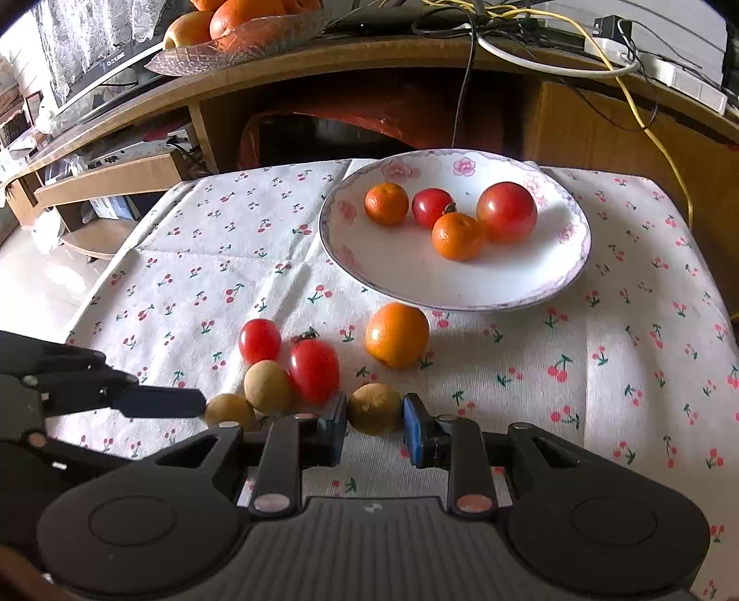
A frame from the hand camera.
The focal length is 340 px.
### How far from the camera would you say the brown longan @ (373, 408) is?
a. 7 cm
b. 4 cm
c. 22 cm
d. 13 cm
d.

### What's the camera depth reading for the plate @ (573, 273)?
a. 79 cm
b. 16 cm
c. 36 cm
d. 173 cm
b.

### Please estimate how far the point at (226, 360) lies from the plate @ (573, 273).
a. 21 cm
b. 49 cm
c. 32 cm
a.

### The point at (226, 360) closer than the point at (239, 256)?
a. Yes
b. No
a.

